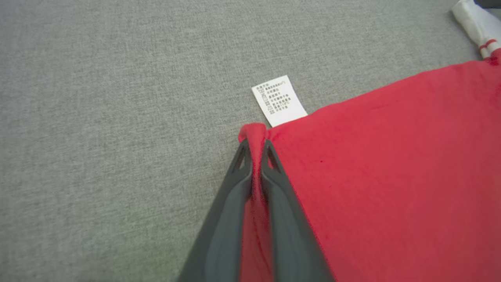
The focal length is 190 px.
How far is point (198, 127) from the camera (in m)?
0.114
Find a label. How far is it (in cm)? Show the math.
Pixel: (279, 100)
Edges: (268, 81), (289, 121)
Size in the image = sqrt((289 - 268)**2 + (121 - 81)**2) = 45 px
Physical size ~ 3.0 cm
Distance = focal length * physical size / size in the image = 190 * 3.0 / 45 = 12.7 cm
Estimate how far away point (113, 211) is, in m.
0.095
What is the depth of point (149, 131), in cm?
11.1
